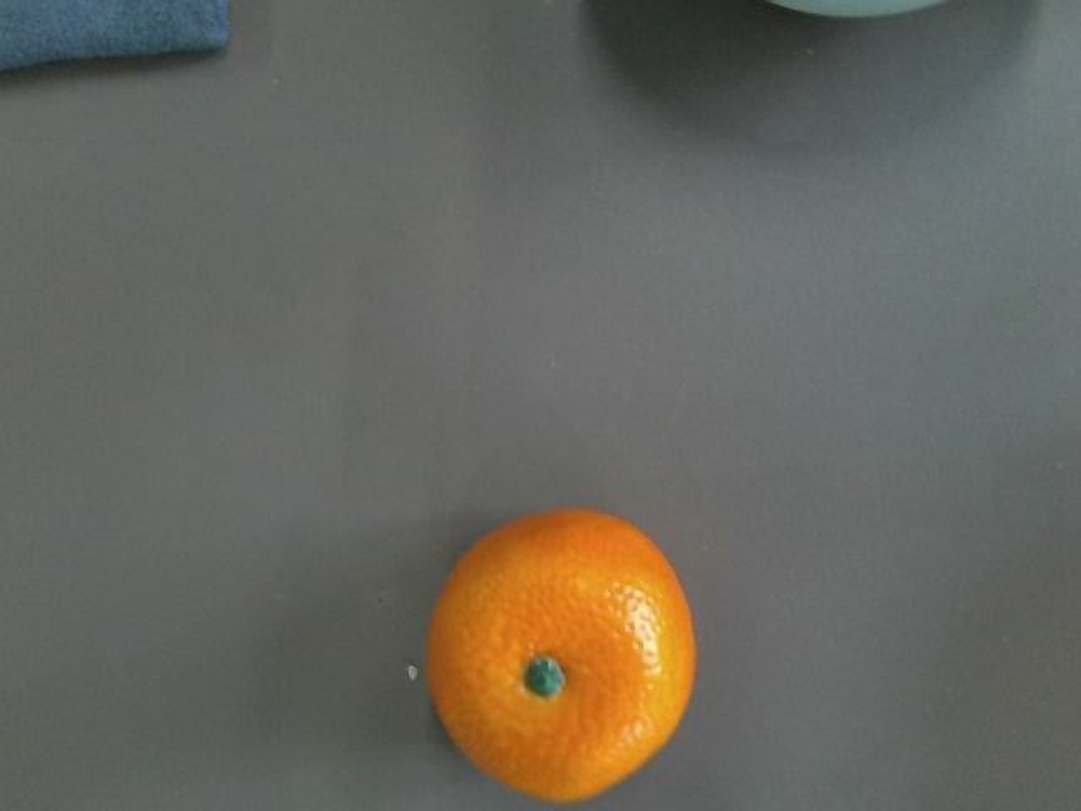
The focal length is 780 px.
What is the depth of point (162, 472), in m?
0.261
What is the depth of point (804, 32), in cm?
23.9
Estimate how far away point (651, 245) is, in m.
0.244
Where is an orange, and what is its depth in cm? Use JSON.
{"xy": [561, 642], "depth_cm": 18.9}
